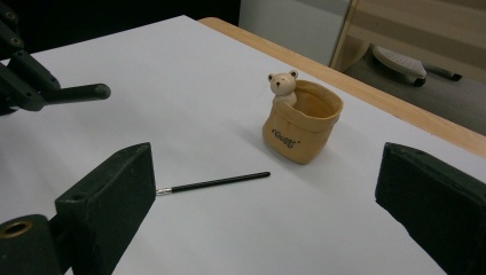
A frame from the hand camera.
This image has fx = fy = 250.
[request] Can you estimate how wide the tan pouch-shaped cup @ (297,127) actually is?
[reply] ~7.3 centimeters.
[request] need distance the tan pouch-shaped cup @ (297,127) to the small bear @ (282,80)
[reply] ~5.4 centimeters.
